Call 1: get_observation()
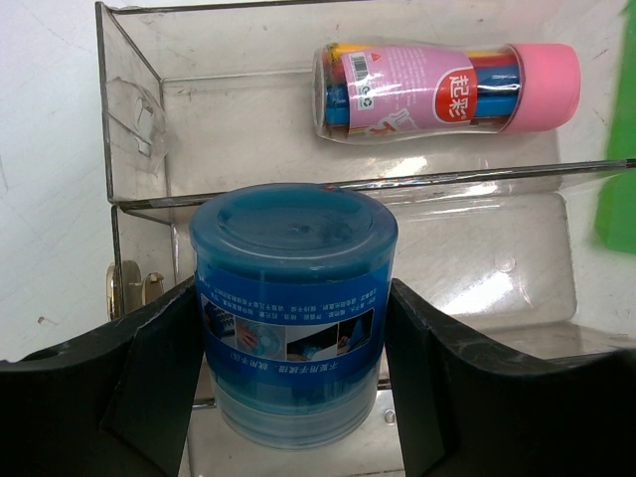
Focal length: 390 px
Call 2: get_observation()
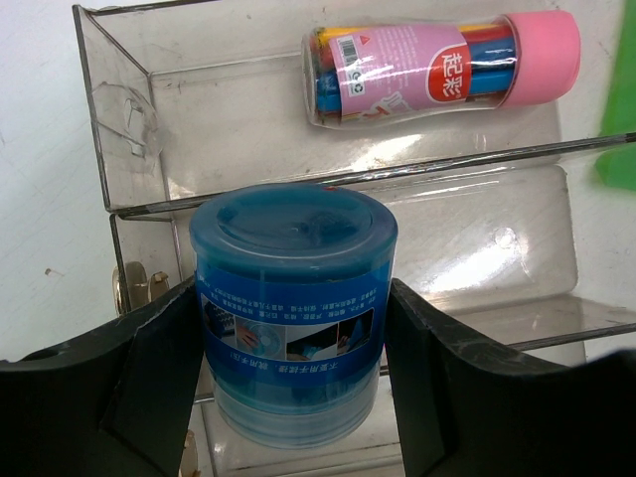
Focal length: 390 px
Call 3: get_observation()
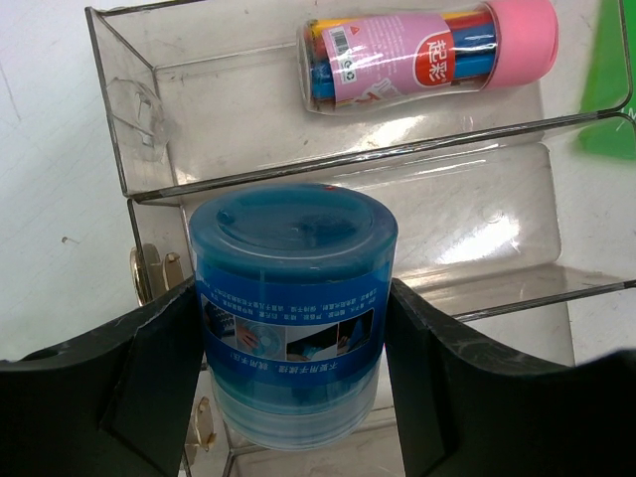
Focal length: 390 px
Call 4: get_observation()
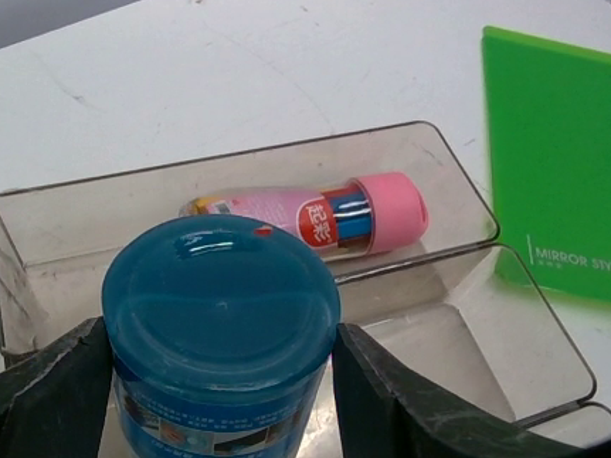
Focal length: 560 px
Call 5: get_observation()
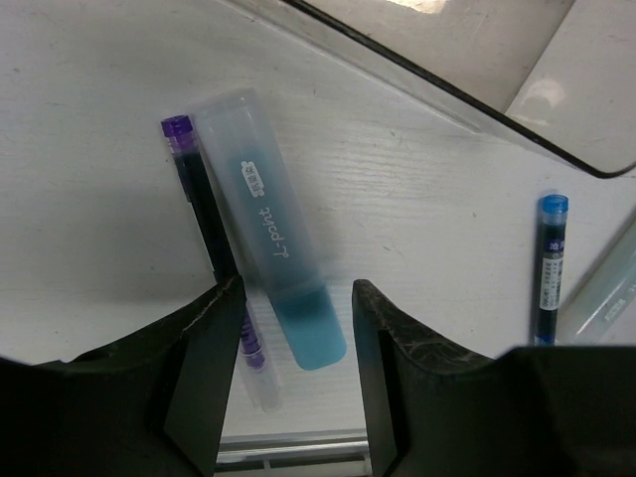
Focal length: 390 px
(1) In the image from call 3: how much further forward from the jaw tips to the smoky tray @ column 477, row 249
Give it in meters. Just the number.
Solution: 0.065
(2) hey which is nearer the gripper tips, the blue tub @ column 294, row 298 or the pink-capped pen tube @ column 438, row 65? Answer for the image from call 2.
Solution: blue tub
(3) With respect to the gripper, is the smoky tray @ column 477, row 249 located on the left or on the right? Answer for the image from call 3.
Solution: right
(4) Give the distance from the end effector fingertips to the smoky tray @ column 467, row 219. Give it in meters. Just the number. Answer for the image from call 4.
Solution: 0.180
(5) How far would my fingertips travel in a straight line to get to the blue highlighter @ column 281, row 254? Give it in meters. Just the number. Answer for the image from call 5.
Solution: 0.014
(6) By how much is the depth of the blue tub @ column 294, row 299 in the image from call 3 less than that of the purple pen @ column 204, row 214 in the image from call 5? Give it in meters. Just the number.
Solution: 0.045
